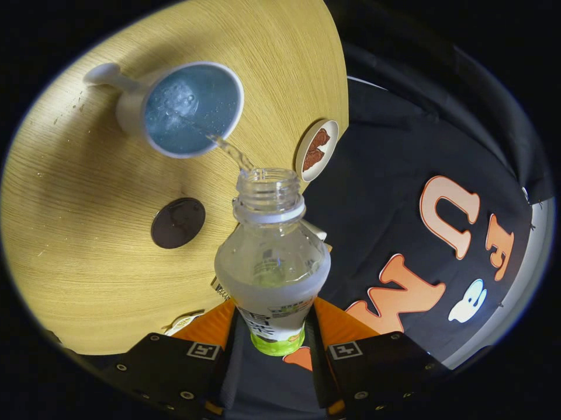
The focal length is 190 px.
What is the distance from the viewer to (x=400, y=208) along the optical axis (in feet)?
1.849

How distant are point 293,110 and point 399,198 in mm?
484

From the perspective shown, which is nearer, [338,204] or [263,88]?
[263,88]

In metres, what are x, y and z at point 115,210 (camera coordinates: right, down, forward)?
(-0.209, -0.002, 0.177)

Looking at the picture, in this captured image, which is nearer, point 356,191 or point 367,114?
point 356,191

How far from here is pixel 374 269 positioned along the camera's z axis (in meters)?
0.523

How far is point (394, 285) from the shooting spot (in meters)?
0.485

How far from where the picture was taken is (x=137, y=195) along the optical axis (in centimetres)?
19.7

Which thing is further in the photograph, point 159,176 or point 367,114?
point 367,114

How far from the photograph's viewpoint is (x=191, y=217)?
0.308 m

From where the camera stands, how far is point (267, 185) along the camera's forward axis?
0.076m

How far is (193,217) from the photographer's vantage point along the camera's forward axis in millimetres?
315

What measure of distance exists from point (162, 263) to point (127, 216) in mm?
156

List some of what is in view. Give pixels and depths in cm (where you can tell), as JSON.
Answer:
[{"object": "round wooden table", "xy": [90, 251]}, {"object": "white mug", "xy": [178, 111]}, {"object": "thin clear stream", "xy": [231, 150]}, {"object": "dark round coaster", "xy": [178, 223], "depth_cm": 28.9}, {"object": "clear plastic bottle", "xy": [272, 262]}]

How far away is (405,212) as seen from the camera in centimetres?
55.3

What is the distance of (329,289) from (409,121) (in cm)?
89.1

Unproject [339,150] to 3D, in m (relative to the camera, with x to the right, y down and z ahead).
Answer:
(0.233, -0.269, 0.697)

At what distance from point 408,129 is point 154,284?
1.087 m
